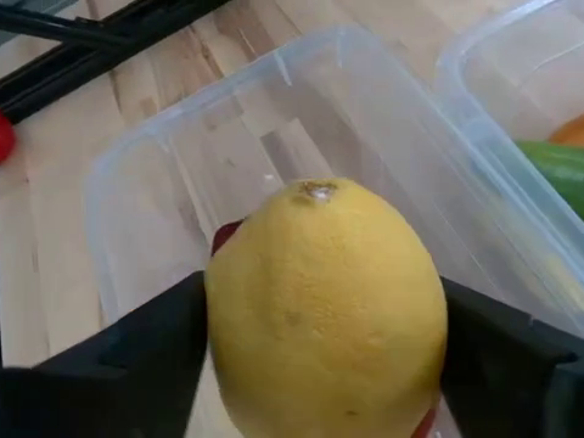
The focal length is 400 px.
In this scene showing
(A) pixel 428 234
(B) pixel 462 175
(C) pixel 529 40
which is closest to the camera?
(B) pixel 462 175

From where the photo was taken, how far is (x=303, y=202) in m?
0.083

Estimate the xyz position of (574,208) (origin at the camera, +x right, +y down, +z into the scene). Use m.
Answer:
(0.162, -0.006, 0.230)

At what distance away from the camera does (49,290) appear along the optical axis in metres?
0.382

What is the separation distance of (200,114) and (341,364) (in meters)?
0.196

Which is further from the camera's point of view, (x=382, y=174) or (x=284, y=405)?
(x=382, y=174)

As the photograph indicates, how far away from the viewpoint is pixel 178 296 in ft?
0.283

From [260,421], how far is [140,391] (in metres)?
0.029

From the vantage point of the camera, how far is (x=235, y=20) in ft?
1.587

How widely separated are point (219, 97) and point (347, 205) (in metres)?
0.174

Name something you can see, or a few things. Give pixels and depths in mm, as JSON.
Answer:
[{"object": "lemon", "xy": [323, 329], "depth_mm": 75}]

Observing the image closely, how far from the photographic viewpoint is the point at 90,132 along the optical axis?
0.463 m

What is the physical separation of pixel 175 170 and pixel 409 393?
0.368 meters

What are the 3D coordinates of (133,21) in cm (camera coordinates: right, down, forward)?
(-20.6, -25.5, 50.5)

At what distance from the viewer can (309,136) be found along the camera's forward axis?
385mm

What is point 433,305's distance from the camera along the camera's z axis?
8.3 cm

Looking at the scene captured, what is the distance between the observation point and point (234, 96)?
234mm

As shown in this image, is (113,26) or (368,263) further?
(113,26)
